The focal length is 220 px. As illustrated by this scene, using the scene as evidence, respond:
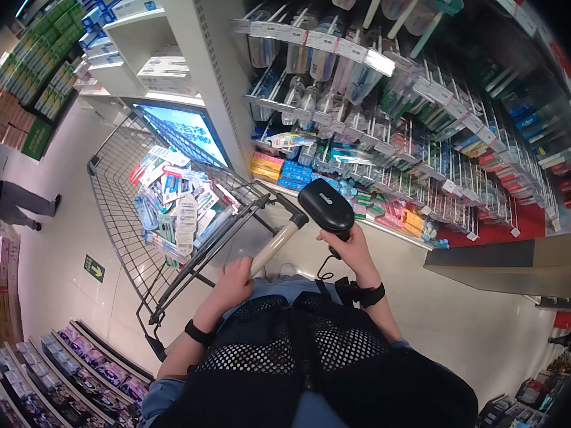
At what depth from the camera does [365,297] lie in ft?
1.199

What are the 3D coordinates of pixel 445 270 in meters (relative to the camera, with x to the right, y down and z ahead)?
(1.331, 0.450, 1.416)

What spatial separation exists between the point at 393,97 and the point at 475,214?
3.505 ft

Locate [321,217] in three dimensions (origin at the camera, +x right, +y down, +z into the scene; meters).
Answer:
(0.059, 0.005, 0.355)

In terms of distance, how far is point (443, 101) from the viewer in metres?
0.343

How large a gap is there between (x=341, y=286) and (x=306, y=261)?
1049 mm

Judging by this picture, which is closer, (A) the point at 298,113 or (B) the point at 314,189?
(B) the point at 314,189

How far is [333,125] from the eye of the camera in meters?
0.630

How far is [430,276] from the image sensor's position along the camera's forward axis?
146.4cm

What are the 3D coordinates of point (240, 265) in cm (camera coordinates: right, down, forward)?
(-9.1, 10.3, 42.7)

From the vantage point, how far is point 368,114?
687 millimetres

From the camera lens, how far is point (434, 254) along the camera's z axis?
1441 millimetres

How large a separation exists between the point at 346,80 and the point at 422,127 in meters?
0.404

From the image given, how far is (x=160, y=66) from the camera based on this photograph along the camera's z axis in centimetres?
51.2

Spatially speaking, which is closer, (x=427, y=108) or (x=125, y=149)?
(x=427, y=108)

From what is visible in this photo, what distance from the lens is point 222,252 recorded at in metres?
1.409

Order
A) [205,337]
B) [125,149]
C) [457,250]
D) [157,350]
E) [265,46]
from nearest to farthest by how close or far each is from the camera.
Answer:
[205,337] → [157,350] → [265,46] → [125,149] → [457,250]

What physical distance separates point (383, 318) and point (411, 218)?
1.113m

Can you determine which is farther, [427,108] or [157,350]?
[427,108]

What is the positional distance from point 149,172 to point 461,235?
1.776 meters

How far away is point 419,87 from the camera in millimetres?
349

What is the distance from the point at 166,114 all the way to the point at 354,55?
2.787 ft

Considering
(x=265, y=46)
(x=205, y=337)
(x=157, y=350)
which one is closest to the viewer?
(x=205, y=337)
